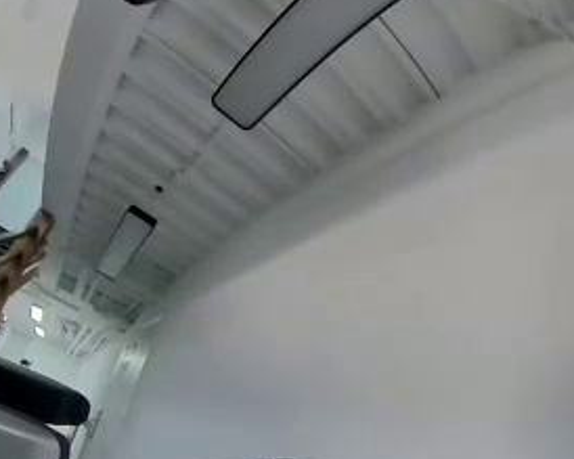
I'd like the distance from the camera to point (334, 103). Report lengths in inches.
56.9in

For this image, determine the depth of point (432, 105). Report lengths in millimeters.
1301mm

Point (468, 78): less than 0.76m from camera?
nope

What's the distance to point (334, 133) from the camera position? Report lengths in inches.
60.8in

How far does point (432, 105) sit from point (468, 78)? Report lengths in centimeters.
18.4cm

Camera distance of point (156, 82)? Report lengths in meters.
1.522m

